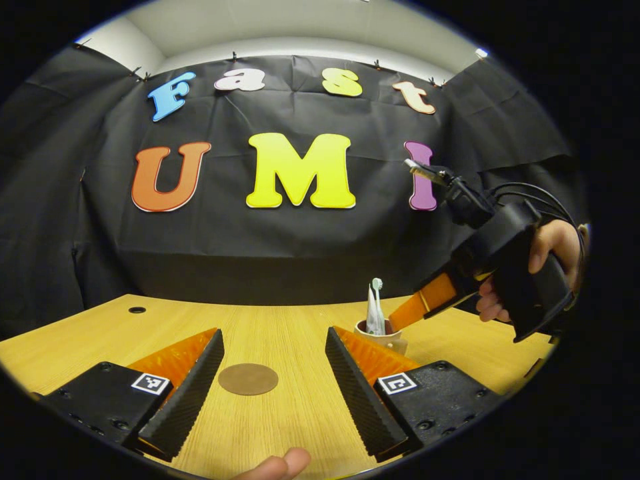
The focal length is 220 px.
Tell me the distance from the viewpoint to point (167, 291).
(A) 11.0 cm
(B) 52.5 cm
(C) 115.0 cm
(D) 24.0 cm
(B) 52.5 cm
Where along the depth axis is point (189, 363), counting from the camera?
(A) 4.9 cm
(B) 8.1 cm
(B) 8.1 cm
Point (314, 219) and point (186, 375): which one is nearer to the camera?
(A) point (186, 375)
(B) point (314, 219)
(A) point (186, 375)
